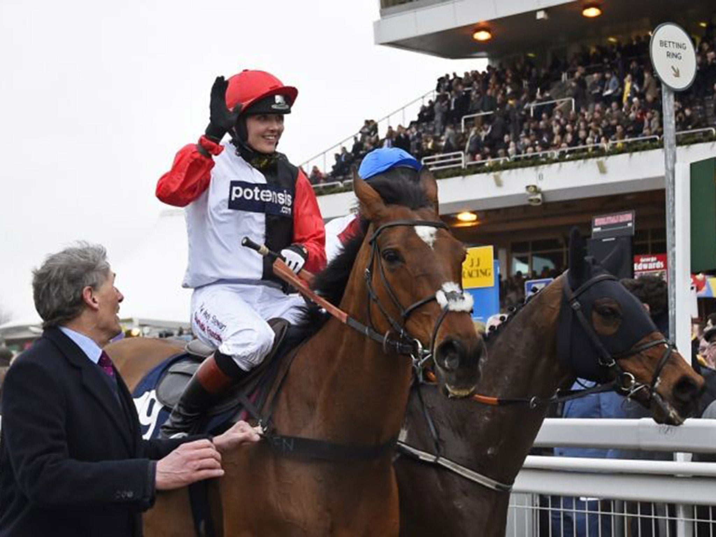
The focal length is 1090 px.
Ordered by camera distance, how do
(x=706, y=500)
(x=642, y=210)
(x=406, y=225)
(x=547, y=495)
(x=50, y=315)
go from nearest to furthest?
1. (x=50, y=315)
2. (x=406, y=225)
3. (x=706, y=500)
4. (x=547, y=495)
5. (x=642, y=210)

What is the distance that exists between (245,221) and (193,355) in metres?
0.73

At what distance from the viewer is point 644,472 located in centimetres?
461

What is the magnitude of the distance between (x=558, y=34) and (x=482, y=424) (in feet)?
77.6

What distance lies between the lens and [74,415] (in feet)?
9.76

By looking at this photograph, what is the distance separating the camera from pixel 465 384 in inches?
132

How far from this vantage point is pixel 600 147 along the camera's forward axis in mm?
20891

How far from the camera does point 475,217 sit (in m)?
24.5

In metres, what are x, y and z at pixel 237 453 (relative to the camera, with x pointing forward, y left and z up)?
(4.07, 0.45, -0.69)

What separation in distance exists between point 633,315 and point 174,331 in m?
17.1

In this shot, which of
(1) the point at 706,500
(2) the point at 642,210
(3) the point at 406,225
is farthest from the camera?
(2) the point at 642,210

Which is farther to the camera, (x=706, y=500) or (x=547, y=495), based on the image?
(x=547, y=495)

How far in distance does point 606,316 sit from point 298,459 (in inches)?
60.8

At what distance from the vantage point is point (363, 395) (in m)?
3.91

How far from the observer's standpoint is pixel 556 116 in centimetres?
2231

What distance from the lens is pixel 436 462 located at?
4574 millimetres

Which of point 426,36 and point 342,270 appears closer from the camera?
point 342,270

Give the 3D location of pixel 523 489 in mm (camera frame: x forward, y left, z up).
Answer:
(5160, -786, -1047)

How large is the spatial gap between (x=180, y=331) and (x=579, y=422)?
14.9 meters

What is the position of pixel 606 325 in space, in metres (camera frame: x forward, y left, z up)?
(4.62, -1.05, -0.24)

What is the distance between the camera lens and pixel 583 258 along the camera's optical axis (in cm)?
476

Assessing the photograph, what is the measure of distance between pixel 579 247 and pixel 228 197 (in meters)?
1.54

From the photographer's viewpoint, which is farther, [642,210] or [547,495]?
[642,210]
